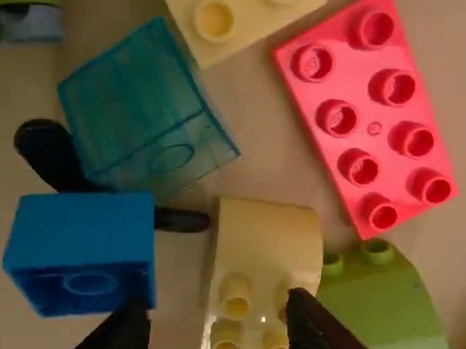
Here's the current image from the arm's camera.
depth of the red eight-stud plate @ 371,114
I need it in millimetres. 91 mm
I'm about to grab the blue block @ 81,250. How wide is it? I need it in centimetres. 3.5 cm
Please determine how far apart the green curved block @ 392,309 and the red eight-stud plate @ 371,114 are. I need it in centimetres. 5.7 cm
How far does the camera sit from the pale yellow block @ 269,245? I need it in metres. 0.096 m
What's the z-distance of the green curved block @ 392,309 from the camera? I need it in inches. 3.9 in
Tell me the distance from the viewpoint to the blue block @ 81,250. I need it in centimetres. 7.9 cm
